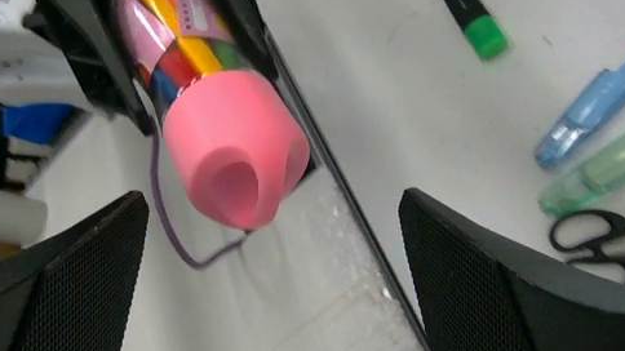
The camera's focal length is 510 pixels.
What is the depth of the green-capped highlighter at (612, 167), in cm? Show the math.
True span ≈ 2.7 cm
Edge pixels: (602, 150), (624, 185)
Span in pixels = √((624 - 602)² + (185 - 150)²) = 41 px
Depth = focal length · true span / span in pixels = 510 · 2.7 / 41 = 33.6 cm
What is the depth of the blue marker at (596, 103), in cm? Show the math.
True span ≈ 2.6 cm
Edge pixels: (584, 91), (610, 118)
Span in pixels = √((610 - 584)² + (118 - 91)²) = 37 px
Depth = focal length · true span / span in pixels = 510 · 2.6 / 37 = 35.8 cm
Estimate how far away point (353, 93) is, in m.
0.534
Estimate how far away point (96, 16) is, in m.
0.195
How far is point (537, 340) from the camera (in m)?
0.070
